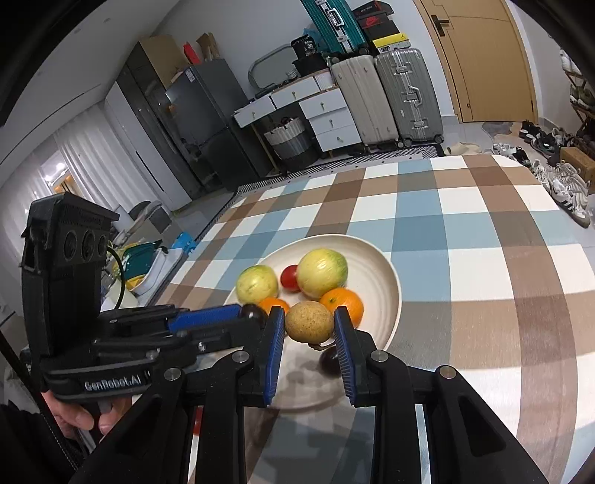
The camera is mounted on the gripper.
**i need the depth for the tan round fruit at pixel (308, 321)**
The tan round fruit at pixel (308, 321) sits about 0.116 m away.

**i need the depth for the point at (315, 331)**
The point at (315, 331) sits about 0.115 m away.

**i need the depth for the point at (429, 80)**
The point at (429, 80) sits about 1.011 m away.

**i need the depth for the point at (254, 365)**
The point at (254, 365) sits about 0.079 m away.

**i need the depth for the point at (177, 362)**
The point at (177, 362) sits about 0.094 m away.

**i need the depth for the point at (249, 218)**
The point at (249, 218) sits about 0.478 m away.

